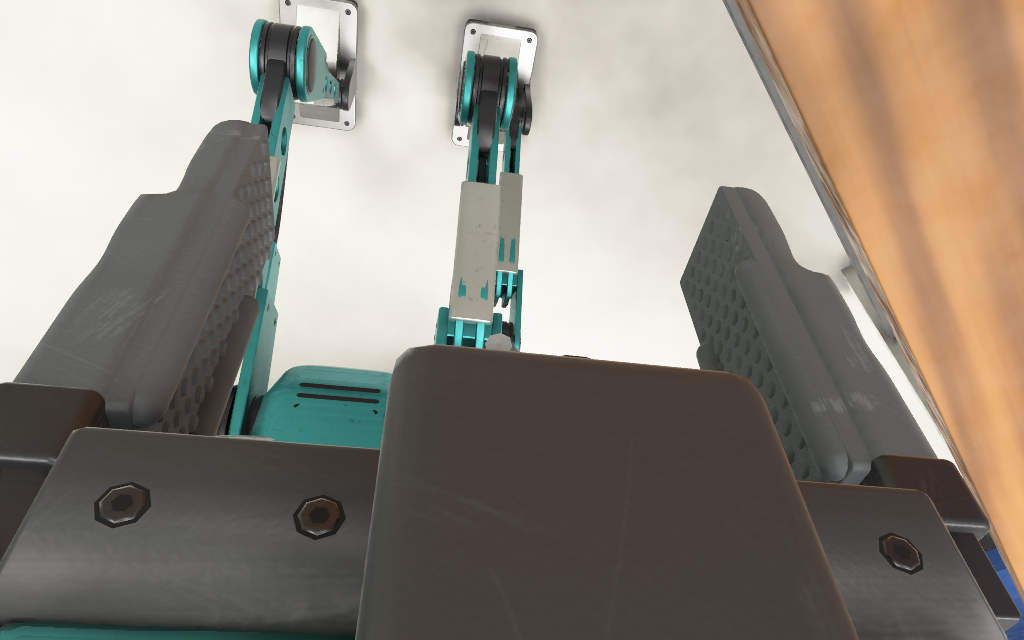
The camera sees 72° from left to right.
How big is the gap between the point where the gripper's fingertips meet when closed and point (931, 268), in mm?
399

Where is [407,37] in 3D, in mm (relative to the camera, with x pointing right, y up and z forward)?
(-165, 445, 1109)

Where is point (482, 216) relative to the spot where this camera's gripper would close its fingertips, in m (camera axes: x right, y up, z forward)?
(-0.023, 0.071, 0.489)

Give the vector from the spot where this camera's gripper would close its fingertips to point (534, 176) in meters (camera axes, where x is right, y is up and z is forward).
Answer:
(0.045, 0.237, 1.127)

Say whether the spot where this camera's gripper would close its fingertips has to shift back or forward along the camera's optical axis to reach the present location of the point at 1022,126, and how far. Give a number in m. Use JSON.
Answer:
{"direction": "forward", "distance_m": 0.228}

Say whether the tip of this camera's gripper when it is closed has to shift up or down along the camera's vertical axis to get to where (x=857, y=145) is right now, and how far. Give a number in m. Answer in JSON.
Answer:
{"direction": "up", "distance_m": 0.072}

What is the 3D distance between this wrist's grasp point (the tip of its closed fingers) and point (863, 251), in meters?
0.367

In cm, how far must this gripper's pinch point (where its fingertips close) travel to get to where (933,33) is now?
31.0

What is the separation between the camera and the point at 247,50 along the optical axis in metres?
1.115

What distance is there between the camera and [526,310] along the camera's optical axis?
1.500m

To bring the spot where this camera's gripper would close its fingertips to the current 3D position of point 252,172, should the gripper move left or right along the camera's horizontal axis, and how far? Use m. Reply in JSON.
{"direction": "left", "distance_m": 0.045}

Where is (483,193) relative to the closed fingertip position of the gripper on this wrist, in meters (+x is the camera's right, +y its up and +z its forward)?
(-0.022, 0.093, 0.498)

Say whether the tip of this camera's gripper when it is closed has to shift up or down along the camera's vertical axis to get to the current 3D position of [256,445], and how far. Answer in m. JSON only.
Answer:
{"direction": "down", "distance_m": 0.037}

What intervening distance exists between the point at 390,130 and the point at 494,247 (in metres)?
0.663

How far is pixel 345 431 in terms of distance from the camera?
0.524m

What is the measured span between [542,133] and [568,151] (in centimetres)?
5.9

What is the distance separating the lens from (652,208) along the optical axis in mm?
1338

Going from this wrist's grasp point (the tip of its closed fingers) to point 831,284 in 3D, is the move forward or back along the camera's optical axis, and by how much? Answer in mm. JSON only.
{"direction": "back", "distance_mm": 26}

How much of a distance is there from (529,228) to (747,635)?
1332 mm

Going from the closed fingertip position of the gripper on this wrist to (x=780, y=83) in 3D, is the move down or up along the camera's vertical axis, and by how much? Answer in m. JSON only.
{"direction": "up", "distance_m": 0.106}
